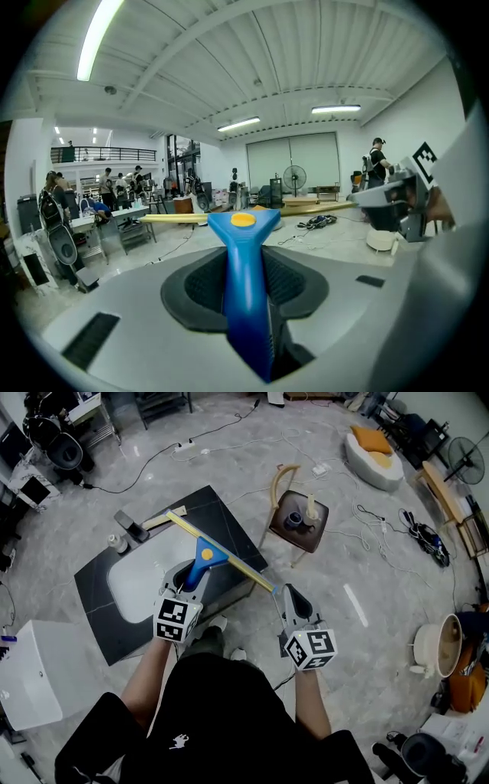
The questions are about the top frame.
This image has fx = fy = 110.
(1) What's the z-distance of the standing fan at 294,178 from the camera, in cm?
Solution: That's 368.9 cm.
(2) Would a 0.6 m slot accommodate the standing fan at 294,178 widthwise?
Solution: nope
